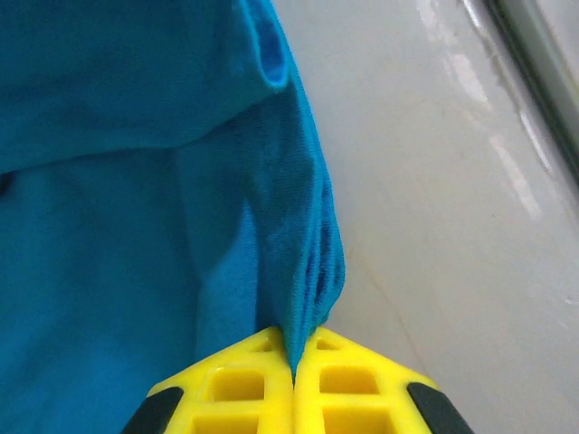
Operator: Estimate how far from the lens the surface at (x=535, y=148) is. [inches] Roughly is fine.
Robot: 4
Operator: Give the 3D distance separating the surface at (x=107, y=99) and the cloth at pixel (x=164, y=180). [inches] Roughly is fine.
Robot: 1
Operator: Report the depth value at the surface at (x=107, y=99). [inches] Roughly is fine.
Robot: 4
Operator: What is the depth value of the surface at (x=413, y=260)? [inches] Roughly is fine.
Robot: 4
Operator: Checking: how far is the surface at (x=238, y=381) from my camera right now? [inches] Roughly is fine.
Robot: 3
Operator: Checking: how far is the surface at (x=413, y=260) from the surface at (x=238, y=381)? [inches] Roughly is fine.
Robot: 2
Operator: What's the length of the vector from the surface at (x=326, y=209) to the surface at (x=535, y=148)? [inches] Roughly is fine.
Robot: 2
